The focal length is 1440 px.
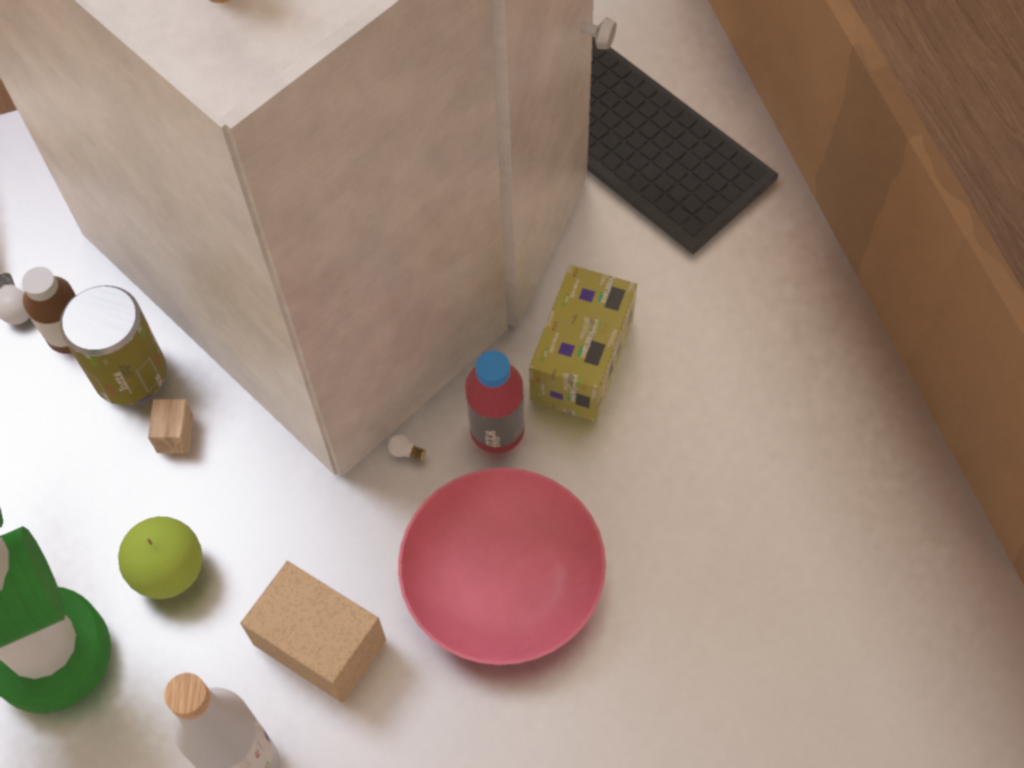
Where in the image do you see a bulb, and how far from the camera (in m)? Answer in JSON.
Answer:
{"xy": [11, 301], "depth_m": 1.418}

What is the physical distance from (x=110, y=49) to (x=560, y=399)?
567mm

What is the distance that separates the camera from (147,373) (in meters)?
1.370

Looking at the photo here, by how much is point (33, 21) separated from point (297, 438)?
473 millimetres

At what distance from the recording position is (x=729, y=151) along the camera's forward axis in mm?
1503

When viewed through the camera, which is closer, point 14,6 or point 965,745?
point 14,6

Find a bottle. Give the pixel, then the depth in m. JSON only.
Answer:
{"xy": [217, 726], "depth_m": 1.078}

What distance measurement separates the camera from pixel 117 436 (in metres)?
1.386

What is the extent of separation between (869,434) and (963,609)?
0.185 meters

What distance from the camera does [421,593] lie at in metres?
1.285

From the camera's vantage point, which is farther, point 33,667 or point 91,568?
point 91,568

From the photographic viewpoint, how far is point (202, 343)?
140.7 cm

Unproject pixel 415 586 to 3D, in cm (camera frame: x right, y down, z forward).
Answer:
(-8.6, 18.0, 128.4)

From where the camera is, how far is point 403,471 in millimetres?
1362

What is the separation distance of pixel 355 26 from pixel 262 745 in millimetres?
581

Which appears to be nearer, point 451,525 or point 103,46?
point 103,46

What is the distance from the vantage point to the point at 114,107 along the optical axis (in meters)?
1.048

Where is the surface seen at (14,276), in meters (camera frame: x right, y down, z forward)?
(-0.507, -0.110, 1.472)

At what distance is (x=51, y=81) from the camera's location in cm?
113.9
